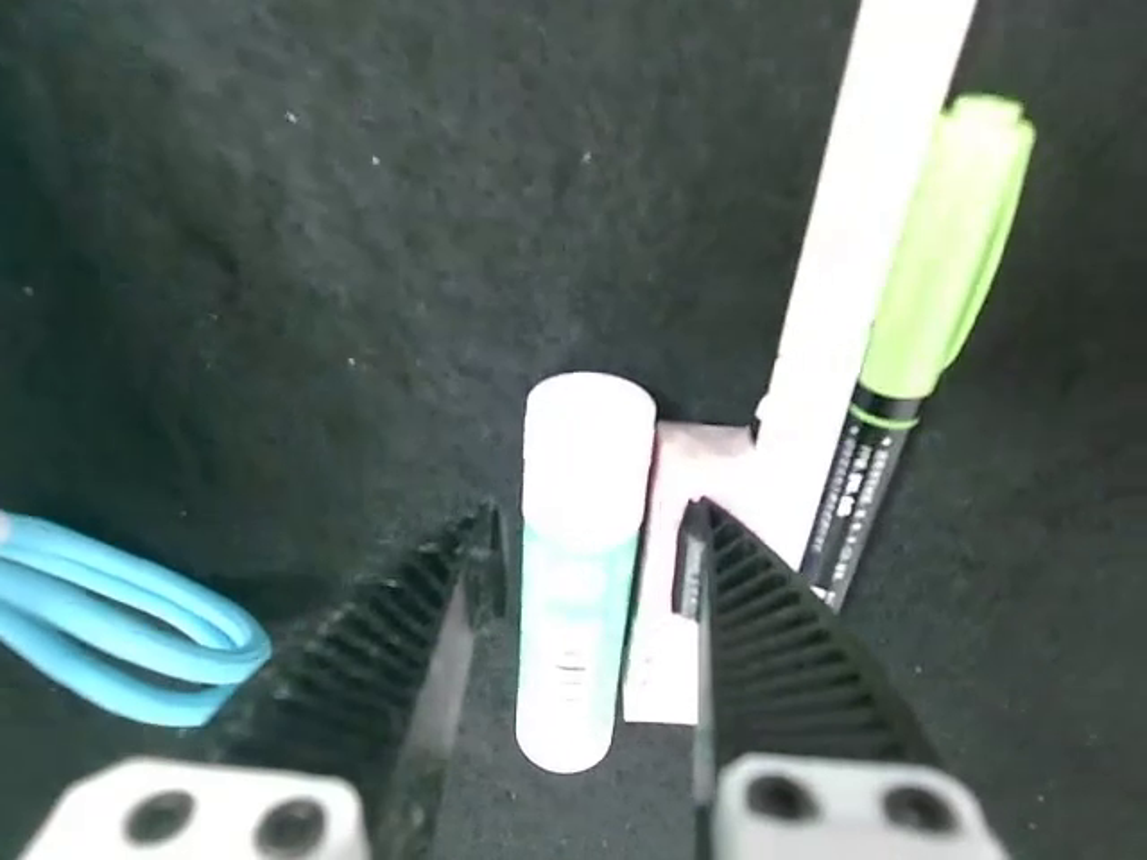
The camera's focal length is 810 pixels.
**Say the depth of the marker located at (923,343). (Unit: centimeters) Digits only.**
11.8

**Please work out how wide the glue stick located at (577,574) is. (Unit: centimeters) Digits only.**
2.0

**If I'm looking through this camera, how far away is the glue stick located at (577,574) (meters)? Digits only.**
0.137

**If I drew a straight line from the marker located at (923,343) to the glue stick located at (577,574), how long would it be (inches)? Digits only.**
2.6

